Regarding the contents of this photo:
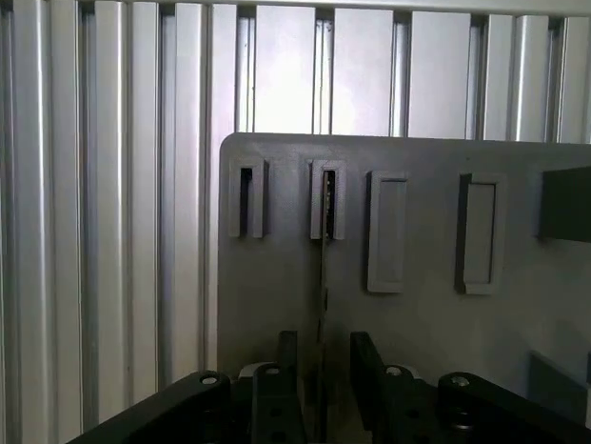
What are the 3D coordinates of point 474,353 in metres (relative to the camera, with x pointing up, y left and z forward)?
(-0.068, -0.092, 0.190)

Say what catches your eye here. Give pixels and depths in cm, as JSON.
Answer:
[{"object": "grey holder plate", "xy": [279, 299], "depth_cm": 18.8}]

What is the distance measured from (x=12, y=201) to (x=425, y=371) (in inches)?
9.06

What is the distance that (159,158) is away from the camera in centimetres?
19.2

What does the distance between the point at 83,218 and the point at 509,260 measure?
219 millimetres

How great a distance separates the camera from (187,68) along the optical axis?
0.189 m

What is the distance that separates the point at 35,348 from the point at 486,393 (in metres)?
0.209

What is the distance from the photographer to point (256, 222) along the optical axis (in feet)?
0.537

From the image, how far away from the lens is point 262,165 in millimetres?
162

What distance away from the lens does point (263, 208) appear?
16.9 centimetres

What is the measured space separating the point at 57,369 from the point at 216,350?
0.274 ft

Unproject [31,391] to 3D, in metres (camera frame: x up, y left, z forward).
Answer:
(-0.088, 0.137, 0.192)

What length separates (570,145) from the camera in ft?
0.622

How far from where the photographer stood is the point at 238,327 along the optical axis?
188 mm

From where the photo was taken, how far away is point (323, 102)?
19.3cm
